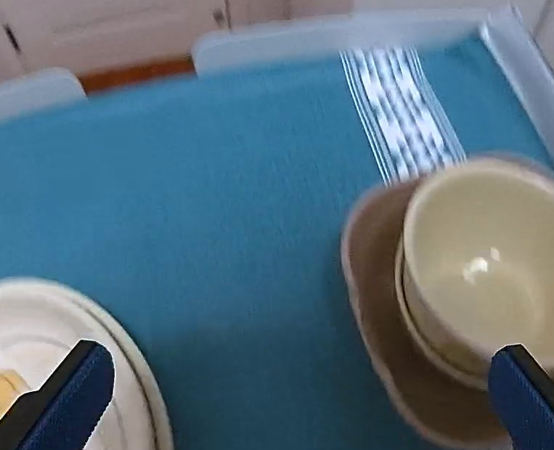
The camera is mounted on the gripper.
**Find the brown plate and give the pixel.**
(373,284)

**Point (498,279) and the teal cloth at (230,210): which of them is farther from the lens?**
The teal cloth at (230,210).

